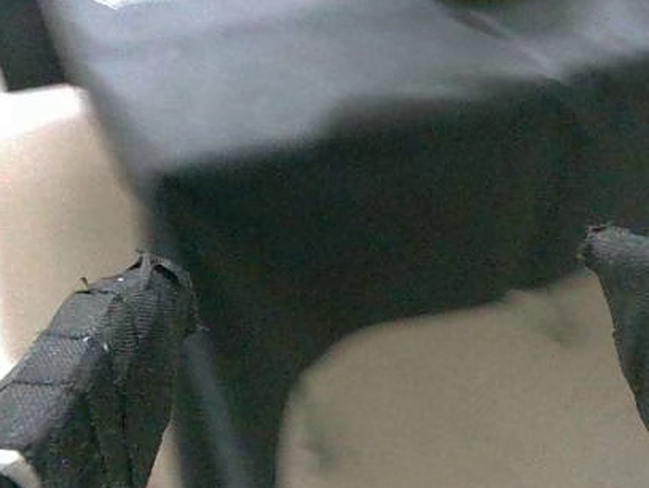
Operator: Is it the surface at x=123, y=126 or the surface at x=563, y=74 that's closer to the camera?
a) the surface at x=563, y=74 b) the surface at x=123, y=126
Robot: b)
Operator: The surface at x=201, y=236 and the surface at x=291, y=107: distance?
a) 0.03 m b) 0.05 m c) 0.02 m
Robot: b)
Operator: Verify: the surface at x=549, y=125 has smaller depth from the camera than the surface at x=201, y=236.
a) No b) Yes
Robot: a)
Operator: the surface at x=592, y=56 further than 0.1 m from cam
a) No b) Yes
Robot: b)
